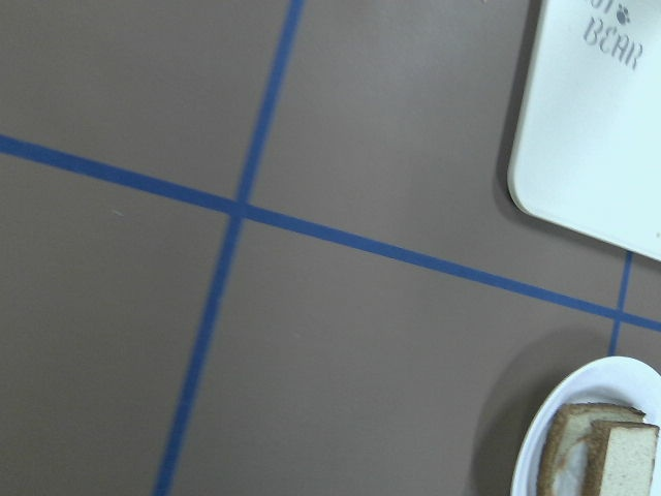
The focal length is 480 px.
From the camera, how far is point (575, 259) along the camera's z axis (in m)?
0.449

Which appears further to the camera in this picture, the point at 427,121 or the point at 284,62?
the point at 427,121

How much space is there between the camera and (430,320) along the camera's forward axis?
38.1cm

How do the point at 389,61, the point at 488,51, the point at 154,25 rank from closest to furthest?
the point at 154,25
the point at 389,61
the point at 488,51

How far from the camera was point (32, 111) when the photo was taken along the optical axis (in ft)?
0.868

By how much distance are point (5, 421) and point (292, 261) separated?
0.618ft

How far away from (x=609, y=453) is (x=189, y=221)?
0.387m

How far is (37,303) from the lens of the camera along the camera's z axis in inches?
10.56

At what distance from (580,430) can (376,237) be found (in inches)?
9.78

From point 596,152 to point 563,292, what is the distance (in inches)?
5.41

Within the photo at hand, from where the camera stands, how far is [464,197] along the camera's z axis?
1.285 feet

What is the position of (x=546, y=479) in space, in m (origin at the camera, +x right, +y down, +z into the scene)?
(0.182, 0.193, 0.403)

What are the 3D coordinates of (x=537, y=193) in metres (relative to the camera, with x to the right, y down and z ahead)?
(0.182, -0.050, 0.423)

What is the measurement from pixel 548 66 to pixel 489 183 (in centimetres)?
12.6

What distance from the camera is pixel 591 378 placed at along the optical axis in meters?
0.425

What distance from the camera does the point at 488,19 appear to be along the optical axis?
0.396 metres

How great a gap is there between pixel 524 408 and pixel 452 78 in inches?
11.46

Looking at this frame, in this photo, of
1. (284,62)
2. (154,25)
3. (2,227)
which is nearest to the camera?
(2,227)

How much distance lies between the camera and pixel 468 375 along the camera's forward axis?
399 mm

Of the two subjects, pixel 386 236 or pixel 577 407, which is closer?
pixel 386 236

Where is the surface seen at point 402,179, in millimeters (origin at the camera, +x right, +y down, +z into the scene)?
(54, -55, 366)

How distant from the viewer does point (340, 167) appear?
34.4cm

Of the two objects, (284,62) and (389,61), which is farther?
(389,61)
